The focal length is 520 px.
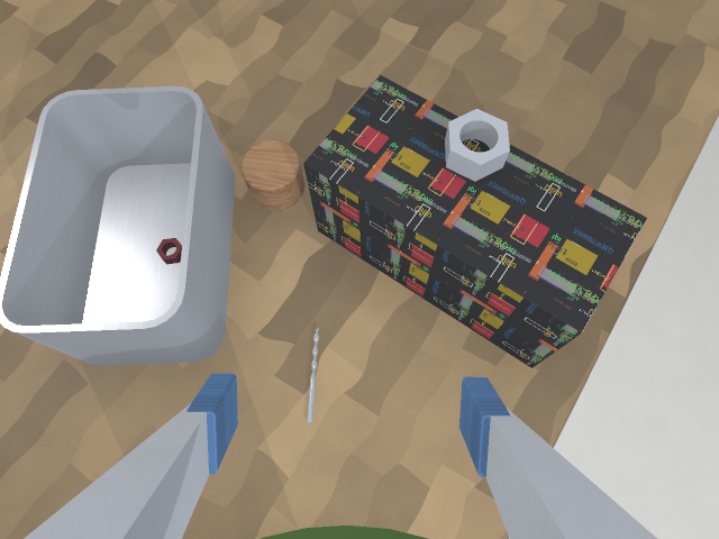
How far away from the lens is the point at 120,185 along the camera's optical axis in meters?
0.399

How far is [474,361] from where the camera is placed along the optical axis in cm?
34.5

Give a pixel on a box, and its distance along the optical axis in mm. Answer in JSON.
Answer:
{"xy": [464, 233], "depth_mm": 281}

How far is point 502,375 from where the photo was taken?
1.119 ft

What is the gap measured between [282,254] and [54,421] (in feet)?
0.600

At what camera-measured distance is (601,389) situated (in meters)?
1.110

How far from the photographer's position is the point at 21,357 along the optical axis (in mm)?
353

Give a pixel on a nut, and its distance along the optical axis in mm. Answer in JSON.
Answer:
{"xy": [482, 133], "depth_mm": 297}

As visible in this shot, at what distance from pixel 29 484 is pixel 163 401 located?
0.091m

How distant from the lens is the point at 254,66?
0.444 m

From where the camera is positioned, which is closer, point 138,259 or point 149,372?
point 149,372

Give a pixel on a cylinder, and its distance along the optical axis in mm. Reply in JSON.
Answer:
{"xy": [273, 174], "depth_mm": 365}

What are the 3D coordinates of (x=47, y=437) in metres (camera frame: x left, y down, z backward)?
(0.199, 0.107, -0.333)

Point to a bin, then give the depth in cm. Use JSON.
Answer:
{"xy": [117, 227], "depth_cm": 38.5}

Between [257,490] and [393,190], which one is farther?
[257,490]

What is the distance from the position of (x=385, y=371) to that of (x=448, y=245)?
0.107 metres

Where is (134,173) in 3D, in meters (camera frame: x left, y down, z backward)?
(0.174, -0.074, -0.402)

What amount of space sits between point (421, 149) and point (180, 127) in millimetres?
175

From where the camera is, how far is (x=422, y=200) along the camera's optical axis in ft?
0.950

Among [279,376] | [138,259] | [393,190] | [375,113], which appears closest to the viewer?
[393,190]

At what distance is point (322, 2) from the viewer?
0.470 metres
